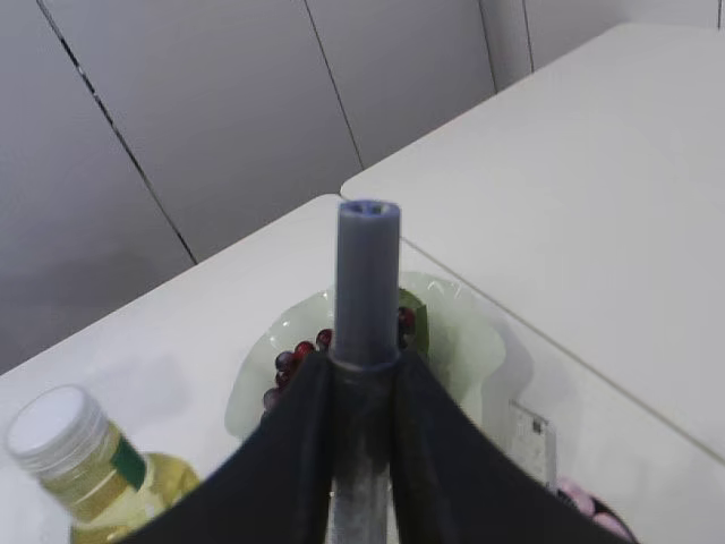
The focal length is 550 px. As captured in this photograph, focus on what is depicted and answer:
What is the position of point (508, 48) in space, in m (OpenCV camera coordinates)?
(0.333, -0.473, 1.305)

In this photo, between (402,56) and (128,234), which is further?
(402,56)

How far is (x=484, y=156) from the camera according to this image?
0.752m

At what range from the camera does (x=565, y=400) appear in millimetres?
418

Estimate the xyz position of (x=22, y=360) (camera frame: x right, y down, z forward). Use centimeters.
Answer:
(-63.1, 20.2, 103.1)

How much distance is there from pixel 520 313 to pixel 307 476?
45.3 centimetres

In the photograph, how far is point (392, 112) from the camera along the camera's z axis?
125.4 cm

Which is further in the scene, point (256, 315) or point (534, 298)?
point (256, 315)

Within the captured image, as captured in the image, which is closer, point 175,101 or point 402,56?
point 175,101

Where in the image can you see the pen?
(368, 273)

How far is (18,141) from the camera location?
901 millimetres

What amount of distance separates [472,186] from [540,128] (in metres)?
0.150

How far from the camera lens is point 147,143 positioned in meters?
1.003

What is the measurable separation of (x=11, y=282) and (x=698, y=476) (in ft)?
3.407

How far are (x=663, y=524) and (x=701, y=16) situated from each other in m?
0.823

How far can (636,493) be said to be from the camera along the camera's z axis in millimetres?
350

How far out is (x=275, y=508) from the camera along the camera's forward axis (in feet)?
0.217

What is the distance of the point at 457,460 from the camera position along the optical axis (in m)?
0.077
